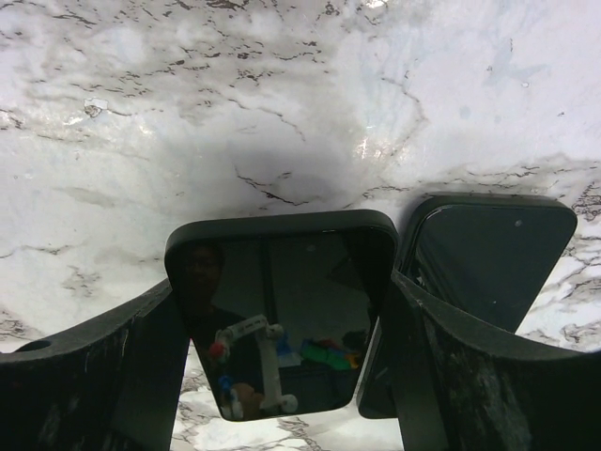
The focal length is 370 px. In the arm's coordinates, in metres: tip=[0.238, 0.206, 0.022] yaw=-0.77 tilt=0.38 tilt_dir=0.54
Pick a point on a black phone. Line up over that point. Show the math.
Black phone: pixel (483, 253)
Spot straight below the gripper: (287, 276)
Gap right in the image ≈ 0.083 m
Gap up in the image ≈ 0.004 m
Image right, in the arm's axes = (cos(yaw), sin(yaw)) = (cos(-0.77), sin(-0.77)) = (0.718, -0.696)
Image up, in the arm's axes = (-sin(yaw), cos(yaw)) = (0.696, 0.718)
Move = gap right · image right + gap up · image up = 0.083 · (0.718, -0.696) + 0.004 · (0.696, 0.718) = (0.062, -0.055) m
Target = tip + move = (0.238, 0.206) + (0.062, -0.055) = (0.300, 0.151) m
Distance to move = √(0.062² + (-0.055)²) = 0.083 m
Lined up to begin with (within 0.02 m)? 0.083 ≥ 0.02, so no
